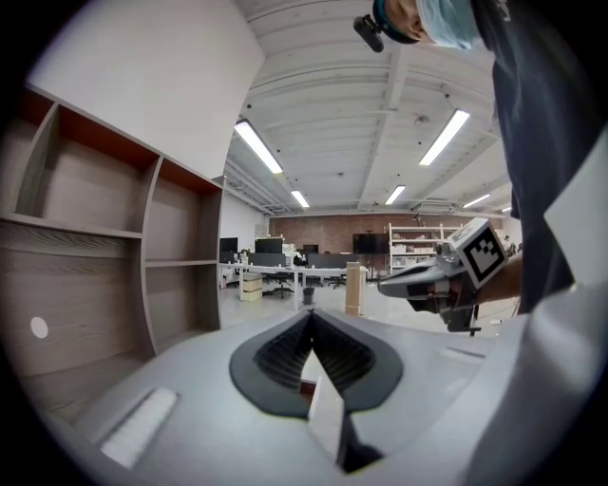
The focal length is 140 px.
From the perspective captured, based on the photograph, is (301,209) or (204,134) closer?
(204,134)

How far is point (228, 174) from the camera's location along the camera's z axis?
296.8 centimetres

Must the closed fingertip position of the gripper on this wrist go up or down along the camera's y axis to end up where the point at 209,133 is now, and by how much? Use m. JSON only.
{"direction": "up", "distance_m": 0.559}

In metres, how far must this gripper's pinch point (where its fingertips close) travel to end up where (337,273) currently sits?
2.173

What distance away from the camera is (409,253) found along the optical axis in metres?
4.185

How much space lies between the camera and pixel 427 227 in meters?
4.226

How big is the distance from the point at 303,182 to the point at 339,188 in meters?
1.055

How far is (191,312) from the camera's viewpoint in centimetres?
43.5

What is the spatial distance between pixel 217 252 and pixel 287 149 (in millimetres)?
2542

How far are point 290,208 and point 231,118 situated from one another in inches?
182.47

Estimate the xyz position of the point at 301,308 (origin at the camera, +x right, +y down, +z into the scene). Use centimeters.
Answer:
(-7.9, 119.2, 246.7)

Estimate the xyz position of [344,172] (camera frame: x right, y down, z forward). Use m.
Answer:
(0.878, -1.616, 3.028)

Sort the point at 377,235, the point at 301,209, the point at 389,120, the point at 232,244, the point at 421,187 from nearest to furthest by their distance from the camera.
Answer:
the point at 389,120 → the point at 232,244 → the point at 421,187 → the point at 377,235 → the point at 301,209

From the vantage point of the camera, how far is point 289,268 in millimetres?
2448

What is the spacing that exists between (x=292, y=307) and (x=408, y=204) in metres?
5.036

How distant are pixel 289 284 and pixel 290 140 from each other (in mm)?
3175

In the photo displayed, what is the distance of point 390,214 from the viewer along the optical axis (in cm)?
469.0

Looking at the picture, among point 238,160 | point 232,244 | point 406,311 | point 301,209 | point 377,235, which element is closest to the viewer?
point 406,311

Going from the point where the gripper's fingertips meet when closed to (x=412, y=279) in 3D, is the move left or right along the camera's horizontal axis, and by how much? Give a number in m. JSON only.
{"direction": "right", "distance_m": 0.145}

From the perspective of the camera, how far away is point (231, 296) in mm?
2867

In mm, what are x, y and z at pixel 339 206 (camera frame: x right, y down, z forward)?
(1205, -1301, 4970)

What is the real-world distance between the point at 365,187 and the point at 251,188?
3049 mm

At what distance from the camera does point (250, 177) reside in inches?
117.48

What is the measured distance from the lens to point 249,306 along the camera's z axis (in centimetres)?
242.6

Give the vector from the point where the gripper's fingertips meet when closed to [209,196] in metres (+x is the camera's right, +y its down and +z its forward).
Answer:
(-0.387, -0.237, 0.377)

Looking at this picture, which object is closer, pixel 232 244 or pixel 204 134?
pixel 204 134

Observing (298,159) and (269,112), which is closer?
(269,112)
